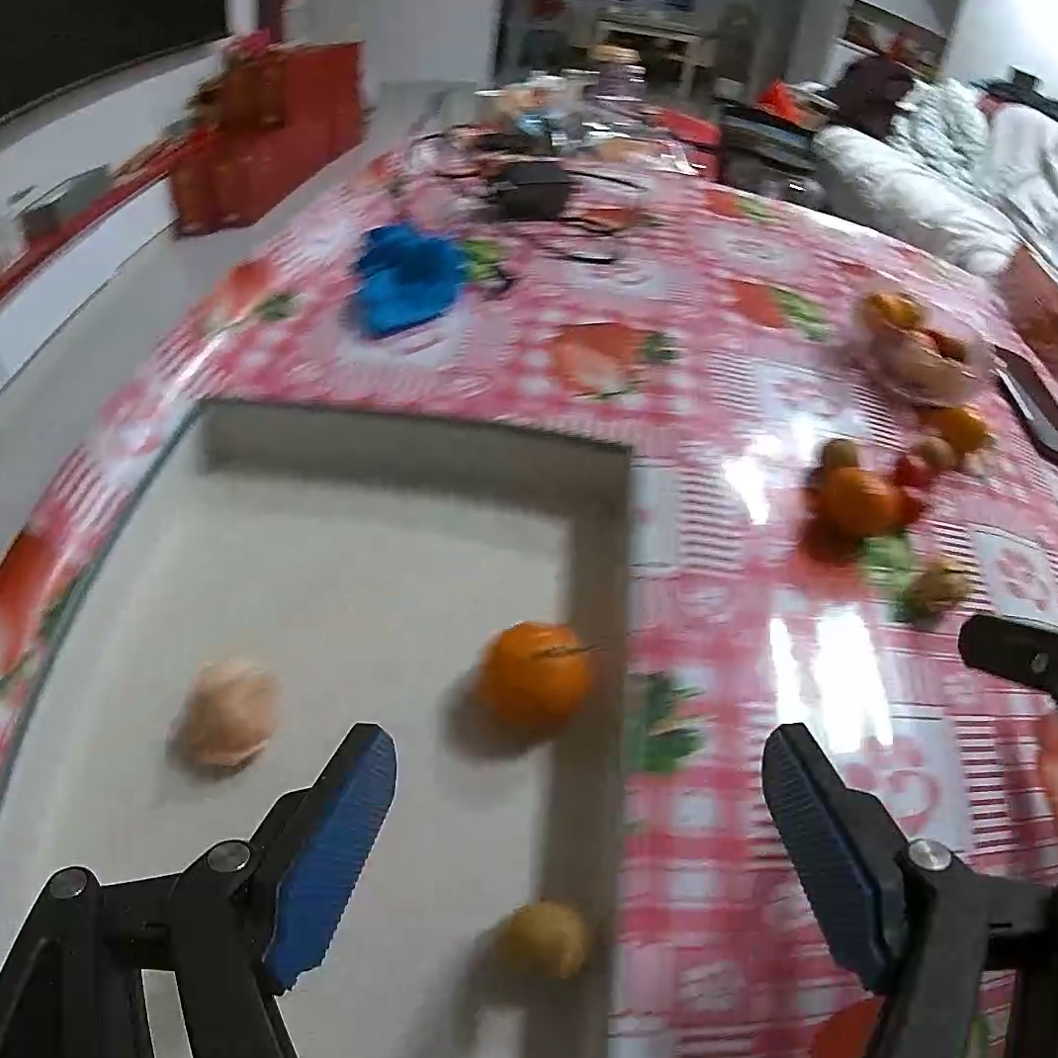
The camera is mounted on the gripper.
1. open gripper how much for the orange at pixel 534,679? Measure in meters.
Approximately 0.036 m
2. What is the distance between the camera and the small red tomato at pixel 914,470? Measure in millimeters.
Approximately 301 mm
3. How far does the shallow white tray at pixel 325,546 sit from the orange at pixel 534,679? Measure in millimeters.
Approximately 116 mm
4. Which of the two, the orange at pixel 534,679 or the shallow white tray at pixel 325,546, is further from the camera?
The shallow white tray
